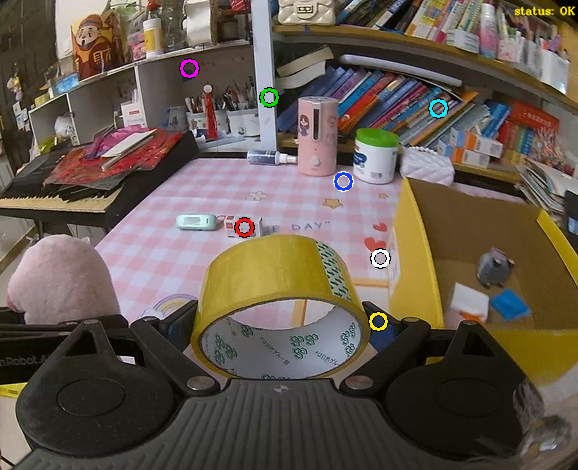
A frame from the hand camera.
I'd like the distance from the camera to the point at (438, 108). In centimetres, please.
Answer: around 53.2 cm
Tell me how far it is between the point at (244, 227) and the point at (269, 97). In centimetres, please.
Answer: around 34.3 cm
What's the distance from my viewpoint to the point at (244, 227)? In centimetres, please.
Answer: around 38.6 cm
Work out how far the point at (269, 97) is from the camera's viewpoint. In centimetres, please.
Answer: around 54.6 cm
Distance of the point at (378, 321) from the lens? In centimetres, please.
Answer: around 10.5 cm
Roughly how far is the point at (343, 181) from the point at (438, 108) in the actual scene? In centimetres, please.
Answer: around 33.8 cm
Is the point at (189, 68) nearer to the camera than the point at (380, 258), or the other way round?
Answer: the point at (380, 258)
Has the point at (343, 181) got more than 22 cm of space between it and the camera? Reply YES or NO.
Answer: YES
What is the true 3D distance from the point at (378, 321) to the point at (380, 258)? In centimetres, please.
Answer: around 26.8 cm
